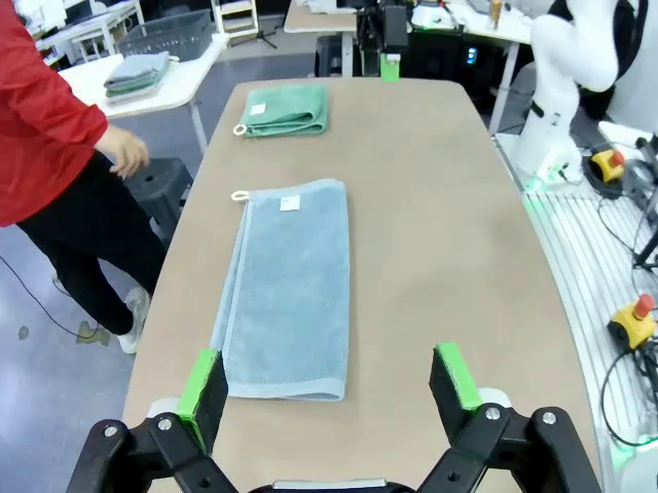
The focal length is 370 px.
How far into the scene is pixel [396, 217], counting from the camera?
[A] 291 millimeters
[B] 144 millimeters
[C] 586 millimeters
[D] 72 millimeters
[C]
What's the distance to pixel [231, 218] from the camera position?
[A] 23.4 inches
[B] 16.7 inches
[A]
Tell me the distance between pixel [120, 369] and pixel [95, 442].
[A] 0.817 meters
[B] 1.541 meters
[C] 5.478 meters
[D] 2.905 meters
[B]
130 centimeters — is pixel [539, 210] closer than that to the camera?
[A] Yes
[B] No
[A]
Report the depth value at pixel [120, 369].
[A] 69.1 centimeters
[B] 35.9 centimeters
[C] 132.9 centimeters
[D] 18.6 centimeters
[C]
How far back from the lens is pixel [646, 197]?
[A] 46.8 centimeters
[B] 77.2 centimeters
[B]
